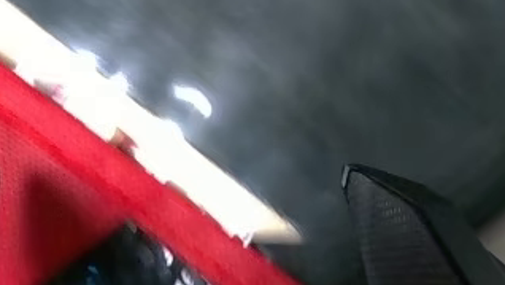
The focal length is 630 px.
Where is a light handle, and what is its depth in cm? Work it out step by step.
Position in the image: (61, 62)
Endpoints: (100, 134), (129, 95)
Size in pixels = √((129 - 100)² + (134 - 95)²) = 49 px
True size ≈ 1.2 cm
Distance from the camera = focal length · true size / size in pixels = 630 · 1.2 / 49 = 15.4 cm
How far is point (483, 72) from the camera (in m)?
0.143
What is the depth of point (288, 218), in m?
0.150
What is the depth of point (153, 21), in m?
0.159
